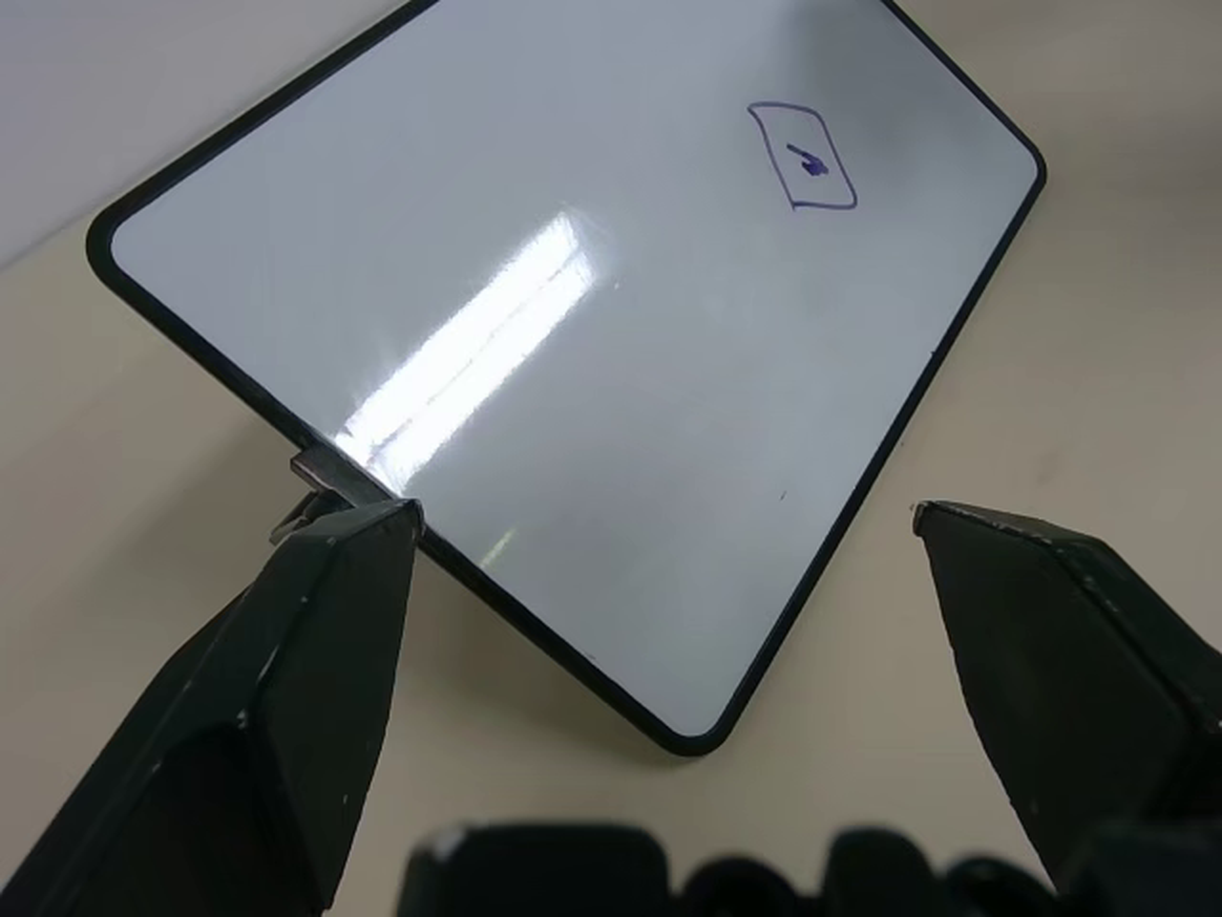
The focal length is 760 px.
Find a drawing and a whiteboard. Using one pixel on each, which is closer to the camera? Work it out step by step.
Drawing: at (808, 167), depth ≈ 25.5 cm
Whiteboard: at (608, 276), depth ≈ 21.5 cm
Depths: 21.5 < 25.5
Closer: whiteboard
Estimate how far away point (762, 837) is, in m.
0.188
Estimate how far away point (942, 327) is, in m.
0.259
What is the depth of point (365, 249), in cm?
19.0
